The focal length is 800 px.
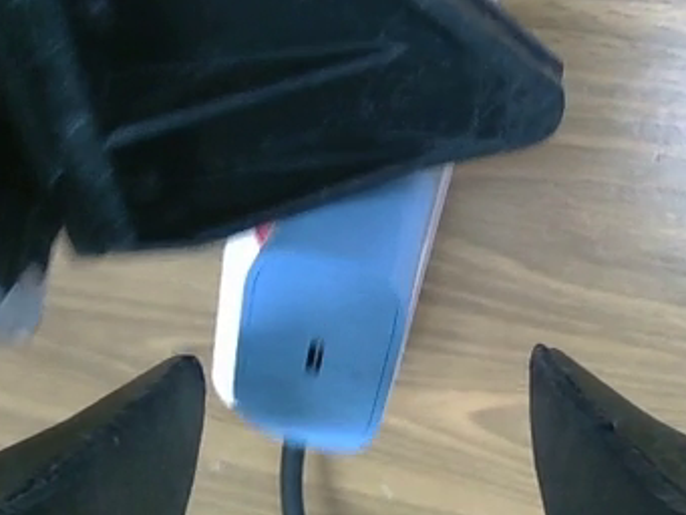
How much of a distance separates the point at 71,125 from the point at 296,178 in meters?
0.040

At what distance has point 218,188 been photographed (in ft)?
0.427

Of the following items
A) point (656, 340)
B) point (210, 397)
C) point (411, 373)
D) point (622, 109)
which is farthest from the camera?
point (210, 397)

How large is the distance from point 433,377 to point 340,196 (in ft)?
0.339

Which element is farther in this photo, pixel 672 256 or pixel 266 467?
pixel 266 467

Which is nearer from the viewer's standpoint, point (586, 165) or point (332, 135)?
point (332, 135)

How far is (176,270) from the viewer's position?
0.749 feet

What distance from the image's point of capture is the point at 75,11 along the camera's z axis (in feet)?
0.328

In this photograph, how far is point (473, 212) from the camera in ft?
0.651

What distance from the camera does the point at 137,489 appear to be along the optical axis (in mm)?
115

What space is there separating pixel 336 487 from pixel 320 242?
145 mm

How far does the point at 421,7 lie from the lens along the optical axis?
0.120 meters

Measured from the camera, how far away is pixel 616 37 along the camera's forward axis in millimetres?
170

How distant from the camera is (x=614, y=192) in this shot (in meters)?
0.187

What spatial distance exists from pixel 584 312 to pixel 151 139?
0.428 feet

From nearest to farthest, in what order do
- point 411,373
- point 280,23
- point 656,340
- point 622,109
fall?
1. point 280,23
2. point 622,109
3. point 656,340
4. point 411,373

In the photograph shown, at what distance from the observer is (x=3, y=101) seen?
0.342 feet

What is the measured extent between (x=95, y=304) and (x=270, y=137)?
0.132 metres

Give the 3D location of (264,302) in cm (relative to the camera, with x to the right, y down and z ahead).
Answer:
(-1.3, 0.8, 14.0)

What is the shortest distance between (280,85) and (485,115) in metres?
0.039

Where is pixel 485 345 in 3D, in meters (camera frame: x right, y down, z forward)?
(0.039, 0.024, 0.217)

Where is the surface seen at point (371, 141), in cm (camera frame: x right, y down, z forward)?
(0.5, -2.0, 13.7)

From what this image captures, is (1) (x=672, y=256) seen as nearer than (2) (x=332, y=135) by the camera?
No
